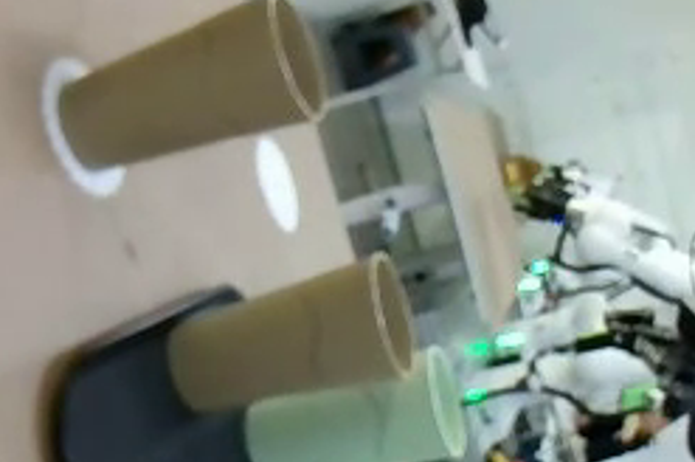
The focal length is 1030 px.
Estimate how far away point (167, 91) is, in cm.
60.4
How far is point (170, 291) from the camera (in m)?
0.741
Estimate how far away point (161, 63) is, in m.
0.603
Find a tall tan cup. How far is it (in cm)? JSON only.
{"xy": [243, 74], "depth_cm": 59.0}
